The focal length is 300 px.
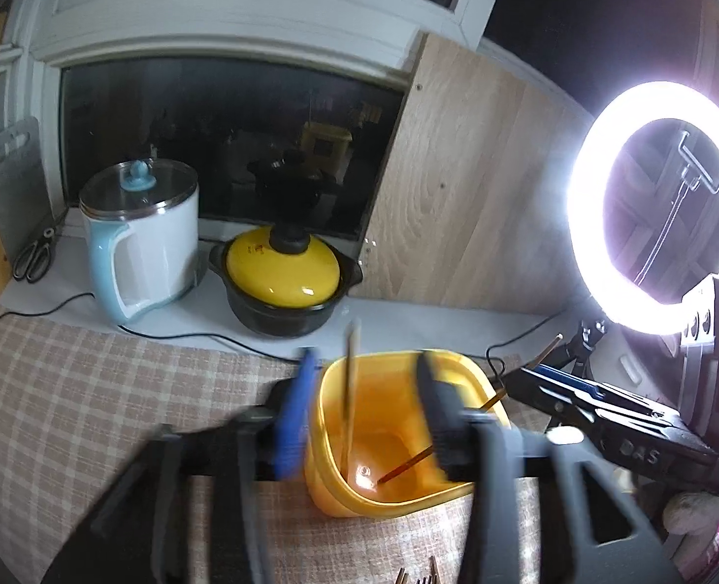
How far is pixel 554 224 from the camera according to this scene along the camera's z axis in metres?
0.485

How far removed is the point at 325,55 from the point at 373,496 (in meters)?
0.517

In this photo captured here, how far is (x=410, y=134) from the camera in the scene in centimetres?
35.5

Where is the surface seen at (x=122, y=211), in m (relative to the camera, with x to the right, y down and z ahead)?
(-0.250, -0.082, 0.239)

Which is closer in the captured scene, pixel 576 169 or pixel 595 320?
pixel 576 169

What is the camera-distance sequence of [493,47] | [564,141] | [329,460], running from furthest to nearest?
[564,141], [493,47], [329,460]

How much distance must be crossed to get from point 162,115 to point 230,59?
0.143 meters

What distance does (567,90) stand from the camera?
389 millimetres

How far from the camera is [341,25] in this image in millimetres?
272

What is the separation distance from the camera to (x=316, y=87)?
1.233 ft

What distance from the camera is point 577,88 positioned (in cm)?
38.3

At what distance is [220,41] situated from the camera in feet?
0.855

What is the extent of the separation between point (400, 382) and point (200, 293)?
0.998ft

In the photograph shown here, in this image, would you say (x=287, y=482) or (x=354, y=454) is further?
(x=354, y=454)

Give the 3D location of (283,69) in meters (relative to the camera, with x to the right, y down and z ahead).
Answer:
(-0.112, -0.324, 0.347)

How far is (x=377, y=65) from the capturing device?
320mm

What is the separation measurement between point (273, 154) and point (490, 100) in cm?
34.4
